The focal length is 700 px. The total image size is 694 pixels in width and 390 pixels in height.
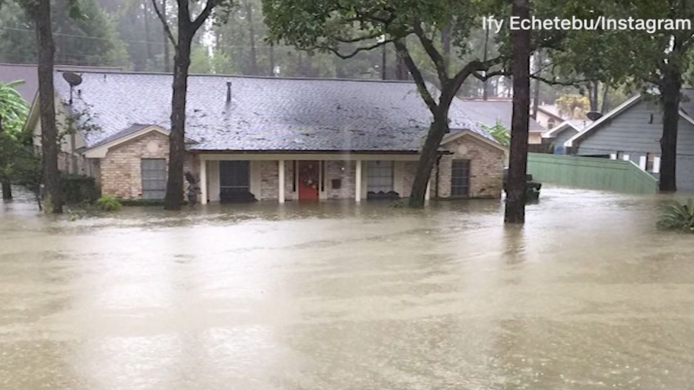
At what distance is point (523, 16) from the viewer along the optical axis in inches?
715

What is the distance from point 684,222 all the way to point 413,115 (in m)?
13.4

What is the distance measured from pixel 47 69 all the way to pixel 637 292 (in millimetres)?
18088

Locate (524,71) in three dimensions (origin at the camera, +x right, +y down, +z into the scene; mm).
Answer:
(4780, -3346, 18770)

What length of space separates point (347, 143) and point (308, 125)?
1.96m

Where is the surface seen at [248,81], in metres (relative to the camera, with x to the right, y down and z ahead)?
(-4.21, -4.87, 29.68)

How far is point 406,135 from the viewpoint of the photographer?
27236 mm

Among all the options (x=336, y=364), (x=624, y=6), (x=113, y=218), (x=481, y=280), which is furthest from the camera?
(x=113, y=218)

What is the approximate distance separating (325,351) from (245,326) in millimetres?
1559

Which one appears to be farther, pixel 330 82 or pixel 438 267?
pixel 330 82

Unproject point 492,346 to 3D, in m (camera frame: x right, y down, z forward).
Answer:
(1.84, 1.91, 8.79)

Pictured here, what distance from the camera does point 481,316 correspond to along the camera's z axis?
398 inches

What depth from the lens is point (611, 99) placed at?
65.5m

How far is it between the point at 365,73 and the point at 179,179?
2839cm

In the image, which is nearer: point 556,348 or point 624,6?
point 556,348

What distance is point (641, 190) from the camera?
30875 mm

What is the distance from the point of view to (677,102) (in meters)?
29.5

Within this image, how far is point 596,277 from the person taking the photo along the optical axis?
12.6m

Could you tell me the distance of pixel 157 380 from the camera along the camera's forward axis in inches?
299

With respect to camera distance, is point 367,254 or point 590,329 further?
point 367,254

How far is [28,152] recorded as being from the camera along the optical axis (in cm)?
2438

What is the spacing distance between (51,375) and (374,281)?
5.93m

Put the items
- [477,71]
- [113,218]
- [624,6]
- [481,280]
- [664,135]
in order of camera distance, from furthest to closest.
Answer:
[664,135] → [477,71] → [113,218] → [624,6] → [481,280]
